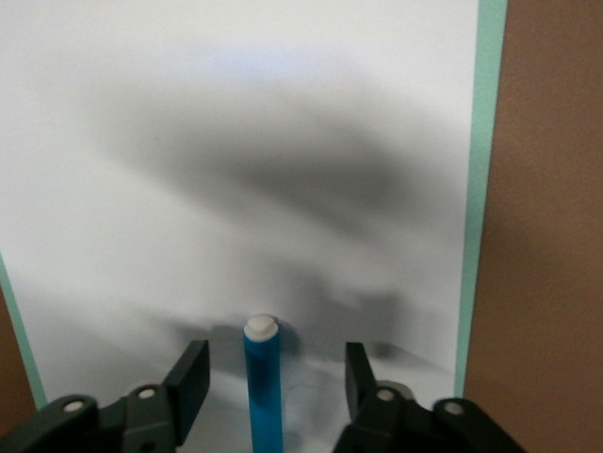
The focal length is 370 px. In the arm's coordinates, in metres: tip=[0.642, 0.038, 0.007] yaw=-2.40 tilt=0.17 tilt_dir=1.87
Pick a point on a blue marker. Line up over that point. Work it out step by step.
Blue marker: at (264, 397)
Going straight down, the gripper lands at: (279, 361)
Error right in the image ≈ -0.007 m
Error up in the image ≈ -0.015 m
Image right, in the arm's axes = (cos(yaw), sin(yaw)) = (cos(-2.40), sin(-2.40)) = (-0.737, -0.675)
Image up, in the arm's axes = (-sin(yaw), cos(yaw)) = (0.675, -0.737)
Move = error right × image right + error up × image up = -0.007 × (-0.737, -0.675) + (-0.015) × (0.675, -0.737) = (-0.005, 0.016) m
Goal = tip + move = (0.642, 0.038) + (-0.005, 0.016) = (0.637, 0.054) m
Distance to move = √((-0.005)² + 0.016²) = 0.017 m
Lined up to begin with (within 0.02 m)? 0.017 < 0.02, so yes
